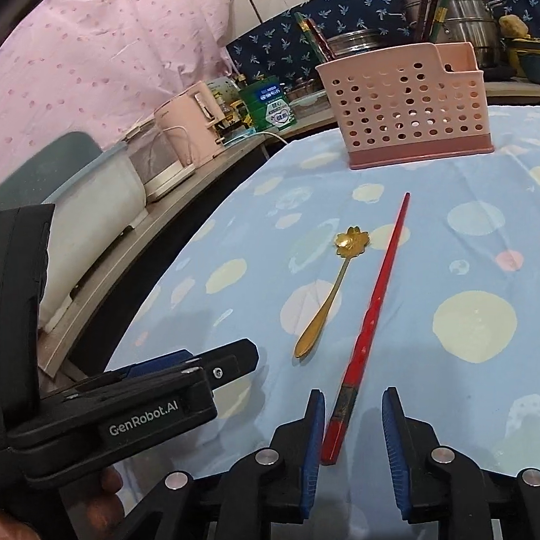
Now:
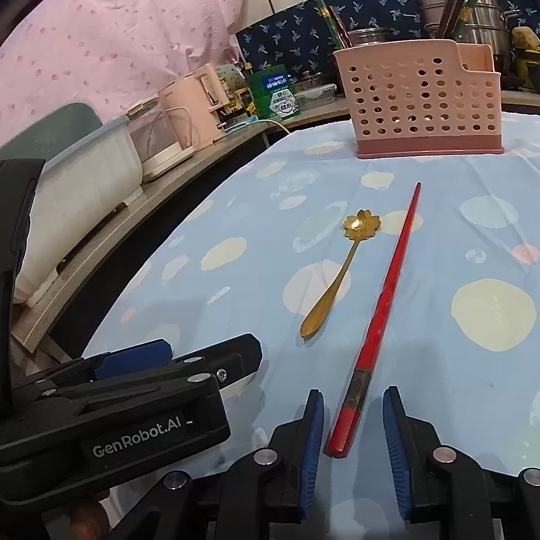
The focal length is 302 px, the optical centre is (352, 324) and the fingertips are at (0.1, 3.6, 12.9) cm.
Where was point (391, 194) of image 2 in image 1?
[381, 207]
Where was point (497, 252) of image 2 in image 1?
[481, 261]
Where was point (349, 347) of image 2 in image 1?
[338, 365]
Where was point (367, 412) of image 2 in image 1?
[360, 420]
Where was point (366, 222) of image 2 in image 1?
[355, 239]
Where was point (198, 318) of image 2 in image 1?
[205, 340]
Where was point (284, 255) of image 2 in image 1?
[281, 276]
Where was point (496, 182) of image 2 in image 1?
[484, 186]
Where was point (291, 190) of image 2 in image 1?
[287, 207]
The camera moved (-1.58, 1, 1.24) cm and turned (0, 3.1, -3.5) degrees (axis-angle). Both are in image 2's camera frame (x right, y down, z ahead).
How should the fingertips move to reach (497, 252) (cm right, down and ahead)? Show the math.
Same point in image 1: (481, 261)
Lens distortion: too large to triangulate
Estimated depth: about 17.2 cm
Right of the camera: about 9.2 cm
Down from the camera: about -4.6 cm
From the fingertips = (right, down, depth) - fingertips = (9.2, -4.6, 17.2) - (0.1, 3.6, 12.9) = (9.1, -8.2, 4.3) cm
Between the fingers? no
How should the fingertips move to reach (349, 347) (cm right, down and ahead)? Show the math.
Same point in image 1: (338, 365)
Lens distortion: small
With the camera's turn undone = (338, 365) rotated by (0, -3.1, 3.5) degrees = (319, 364)
Parallax in x = 319 - 349 = -30 px
Pixels from centre = 319 - 352 = -33 px
Depth = (focal length * move right - pixels from centre * move ahead) / parallax = (302 * (-1.58) - (-33) * 1.24) / (-30) = (-477.16 - (-40.92)) / (-30) = -436.24 / (-30) = 14.5 cm
Right of the camera = (x - centre x) * depth / focal length = (349 - 352) * 14.5 / 302 = -0.1 cm
Down from the camera = (y - centre y) * depth / focal length = (347 - 324) * 14.5 / 302 = 1.1 cm
From the fingertips = (right, down, depth) - fingertips = (-0.1, 1.1, 14.5) - (0.1, 3.6, 12.9) = (-0.2, -2.5, 1.6) cm
Between the fingers? no
